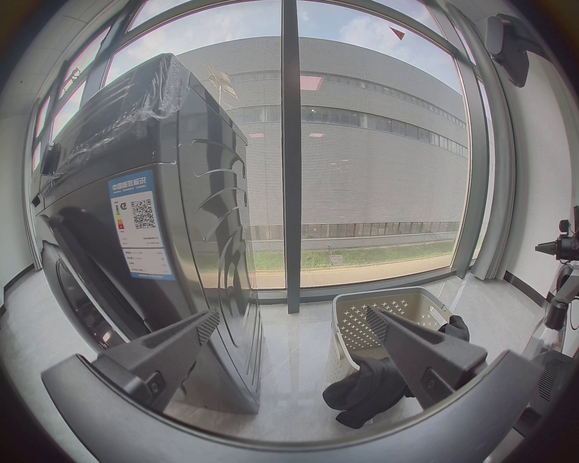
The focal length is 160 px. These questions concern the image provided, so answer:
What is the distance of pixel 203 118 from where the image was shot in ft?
0.546

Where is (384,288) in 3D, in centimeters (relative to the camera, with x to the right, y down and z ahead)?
(63.8, 37.9, 90.8)

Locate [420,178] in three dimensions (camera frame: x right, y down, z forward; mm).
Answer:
(815, -327, 768)

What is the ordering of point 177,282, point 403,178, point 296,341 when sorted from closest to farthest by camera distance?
point 177,282, point 296,341, point 403,178

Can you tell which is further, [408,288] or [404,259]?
[404,259]

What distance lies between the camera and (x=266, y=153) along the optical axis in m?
0.683

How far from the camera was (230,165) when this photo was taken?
0.981 ft

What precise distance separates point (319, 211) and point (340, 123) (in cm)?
46.3

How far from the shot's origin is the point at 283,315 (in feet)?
2.639

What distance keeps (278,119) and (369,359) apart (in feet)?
2.960

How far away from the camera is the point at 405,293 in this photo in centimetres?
45.3

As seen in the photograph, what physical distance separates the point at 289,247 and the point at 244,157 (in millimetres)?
408

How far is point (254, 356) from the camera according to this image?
402 mm

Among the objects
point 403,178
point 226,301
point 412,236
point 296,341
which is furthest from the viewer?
point 412,236

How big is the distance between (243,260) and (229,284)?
12.3 centimetres

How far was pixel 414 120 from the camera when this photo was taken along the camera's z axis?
2.129ft

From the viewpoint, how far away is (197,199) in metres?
0.172

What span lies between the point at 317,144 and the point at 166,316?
81.2 centimetres

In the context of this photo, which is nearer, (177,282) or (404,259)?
(177,282)

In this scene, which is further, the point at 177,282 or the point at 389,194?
the point at 389,194

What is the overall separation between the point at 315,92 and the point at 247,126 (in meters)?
0.374

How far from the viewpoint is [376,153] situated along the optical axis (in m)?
0.716

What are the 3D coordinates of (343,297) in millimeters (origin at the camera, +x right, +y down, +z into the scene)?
(172, 208, 453)
